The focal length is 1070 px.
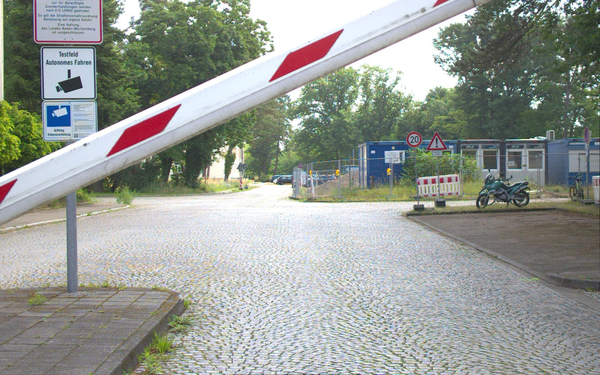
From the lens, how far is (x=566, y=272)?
686 inches

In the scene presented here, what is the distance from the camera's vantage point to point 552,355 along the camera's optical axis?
960cm

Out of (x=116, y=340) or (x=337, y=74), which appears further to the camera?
(x=116, y=340)

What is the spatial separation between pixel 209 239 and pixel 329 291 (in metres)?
9.98

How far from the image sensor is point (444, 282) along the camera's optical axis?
15789 mm

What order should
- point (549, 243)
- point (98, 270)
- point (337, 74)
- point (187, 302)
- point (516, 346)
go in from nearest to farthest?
point (337, 74) < point (516, 346) < point (187, 302) < point (98, 270) < point (549, 243)

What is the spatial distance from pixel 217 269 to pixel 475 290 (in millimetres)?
4216

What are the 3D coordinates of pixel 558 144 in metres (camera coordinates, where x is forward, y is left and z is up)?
(60.79, -14.80, 2.22)

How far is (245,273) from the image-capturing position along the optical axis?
16.4 m

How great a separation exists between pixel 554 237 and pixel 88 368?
18938mm

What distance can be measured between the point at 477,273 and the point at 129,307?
8018 millimetres

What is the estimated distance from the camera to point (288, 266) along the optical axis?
17.6 m

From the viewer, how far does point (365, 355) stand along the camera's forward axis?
9.34 m

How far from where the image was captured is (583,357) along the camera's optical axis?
9.74 metres

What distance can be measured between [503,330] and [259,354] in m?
3.02

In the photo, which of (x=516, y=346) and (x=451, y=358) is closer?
(x=451, y=358)

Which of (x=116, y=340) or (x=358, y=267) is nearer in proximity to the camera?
(x=116, y=340)

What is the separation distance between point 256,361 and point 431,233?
20.2m

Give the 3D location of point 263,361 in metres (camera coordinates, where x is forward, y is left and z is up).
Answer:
(8.89, 0.29, -1.46)

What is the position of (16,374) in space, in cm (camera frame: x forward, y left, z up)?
(732, 193, -130)

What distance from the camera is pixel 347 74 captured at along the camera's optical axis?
2923 millimetres

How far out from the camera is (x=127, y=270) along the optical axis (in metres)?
16.5

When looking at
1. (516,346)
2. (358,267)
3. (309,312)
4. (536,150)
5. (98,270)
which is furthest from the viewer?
(536,150)
